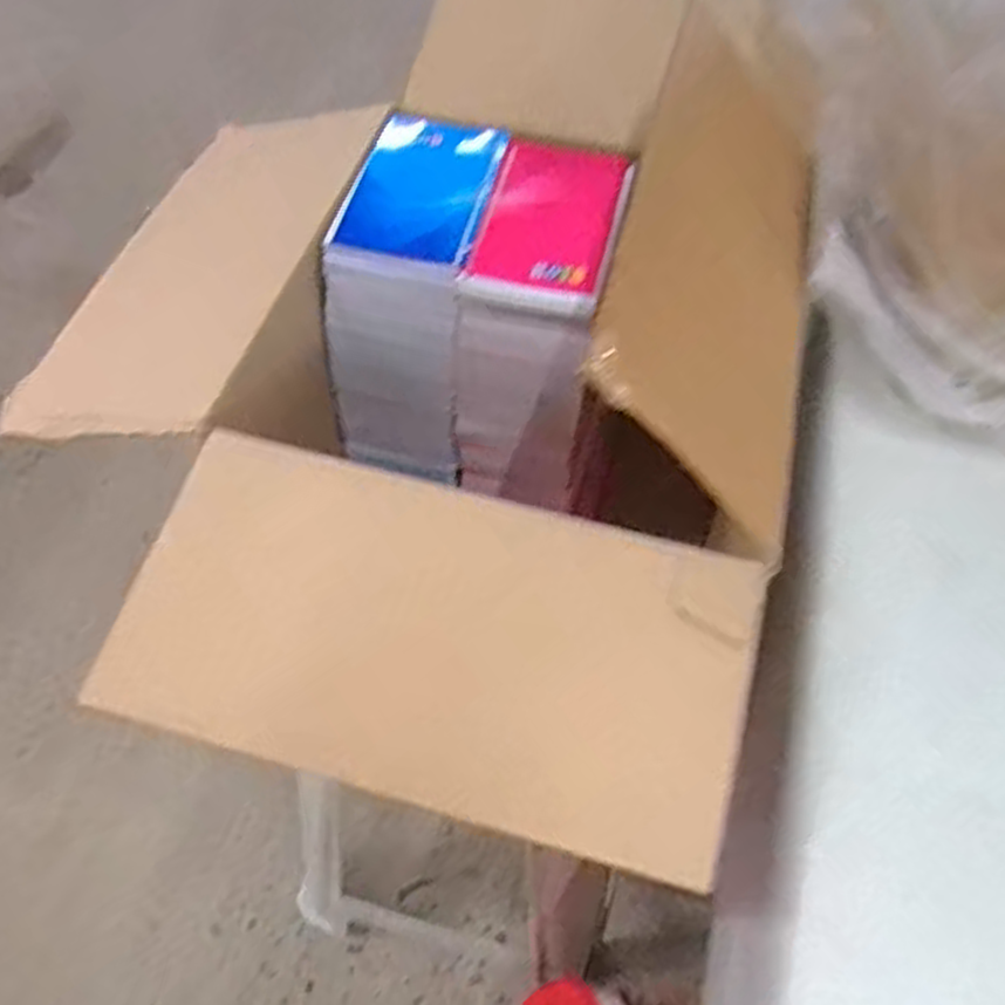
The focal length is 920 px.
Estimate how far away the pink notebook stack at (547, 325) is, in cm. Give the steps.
Edge pixels: (559, 144), (503, 498)
Physical span ≈ 23.5 cm
Span in the image = √((559 - 503)² + (498 - 144)²) = 358 px
Distance = focal length · physical span / span in the image = 920 · 23.5 / 358 = 60.4 cm
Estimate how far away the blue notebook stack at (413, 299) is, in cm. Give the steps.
Edge pixels: (427, 118), (375, 467)
Physical span ≈ 23.9 cm
Span in the image = √((427 - 375)² + (467 - 118)²) = 353 px
Distance = focal length · physical span / span in the image = 920 · 23.9 / 353 = 62.3 cm
